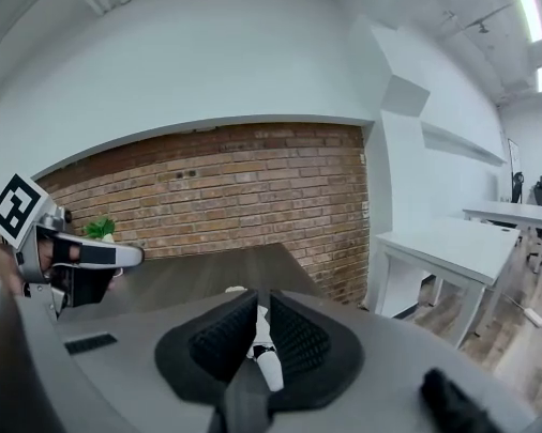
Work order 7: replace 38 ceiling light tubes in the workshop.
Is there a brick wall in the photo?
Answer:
Yes, there is
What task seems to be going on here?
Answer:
Handling a white object with grippers
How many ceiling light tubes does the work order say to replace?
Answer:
The work order says to replace 38 ceiling light tubes.
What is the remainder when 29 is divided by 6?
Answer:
The remainder is 5.
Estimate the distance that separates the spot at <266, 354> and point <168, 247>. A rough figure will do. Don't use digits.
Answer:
eighty-four centimetres
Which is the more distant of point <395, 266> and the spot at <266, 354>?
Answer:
point <395, 266>
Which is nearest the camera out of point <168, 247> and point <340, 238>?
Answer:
point <168, 247>
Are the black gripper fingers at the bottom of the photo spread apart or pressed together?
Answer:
Spread apart
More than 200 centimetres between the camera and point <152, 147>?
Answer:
no
